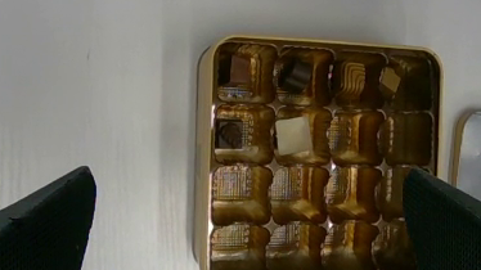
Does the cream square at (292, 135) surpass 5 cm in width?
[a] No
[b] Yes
a
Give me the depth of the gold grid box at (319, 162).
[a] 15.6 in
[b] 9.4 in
a
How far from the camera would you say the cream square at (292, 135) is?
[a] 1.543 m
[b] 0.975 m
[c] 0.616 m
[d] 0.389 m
d
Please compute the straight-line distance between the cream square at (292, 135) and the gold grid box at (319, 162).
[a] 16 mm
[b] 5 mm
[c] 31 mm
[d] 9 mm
c
